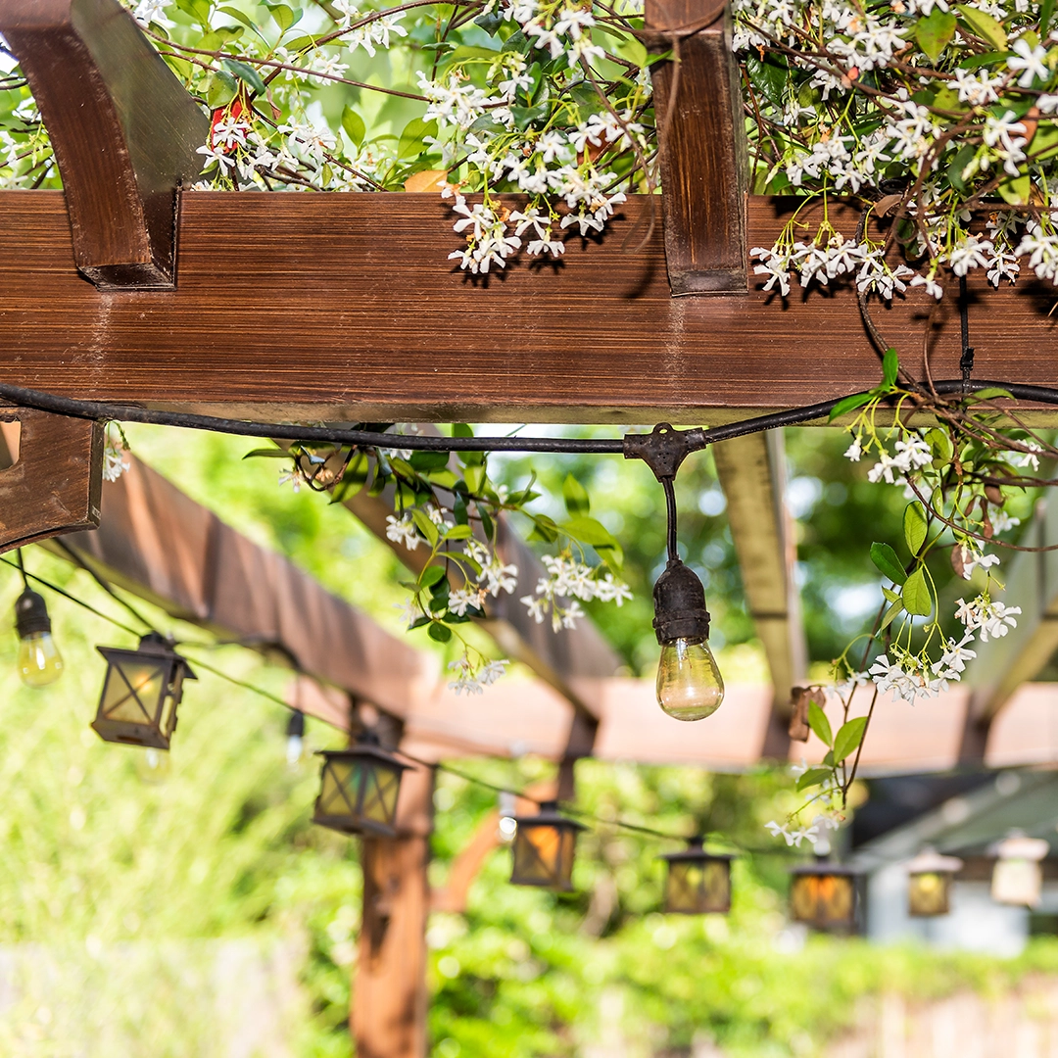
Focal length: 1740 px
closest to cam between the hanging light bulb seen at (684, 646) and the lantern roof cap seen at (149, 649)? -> hanging light bulb
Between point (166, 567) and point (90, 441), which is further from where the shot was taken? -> point (166, 567)
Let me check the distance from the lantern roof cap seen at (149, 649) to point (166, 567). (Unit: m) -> 0.14
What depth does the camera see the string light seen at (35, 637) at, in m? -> 1.75
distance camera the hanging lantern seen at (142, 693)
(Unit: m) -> 1.78
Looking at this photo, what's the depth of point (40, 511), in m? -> 1.27
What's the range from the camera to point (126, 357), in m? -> 1.29
